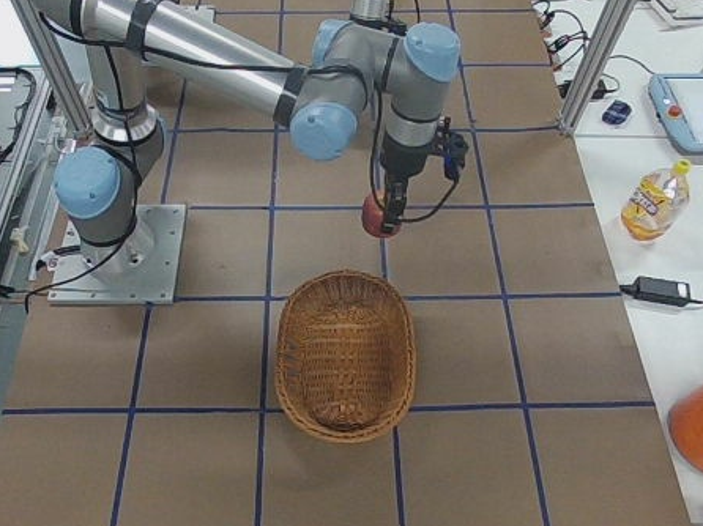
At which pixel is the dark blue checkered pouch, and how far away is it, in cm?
(615, 114), 152.4 cm
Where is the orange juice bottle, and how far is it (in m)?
(659, 197), 1.256 m
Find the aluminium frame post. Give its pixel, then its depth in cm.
(620, 3), 113.4 cm
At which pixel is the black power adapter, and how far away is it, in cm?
(650, 288), 125.8 cm
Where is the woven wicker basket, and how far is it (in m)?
(347, 340), 1.109 m
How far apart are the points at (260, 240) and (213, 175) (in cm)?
22.0
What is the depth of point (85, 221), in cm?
106.2
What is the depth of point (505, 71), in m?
1.520
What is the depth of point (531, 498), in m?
0.977
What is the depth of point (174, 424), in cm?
105.1
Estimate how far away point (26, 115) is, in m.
2.412
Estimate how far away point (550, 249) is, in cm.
123.0
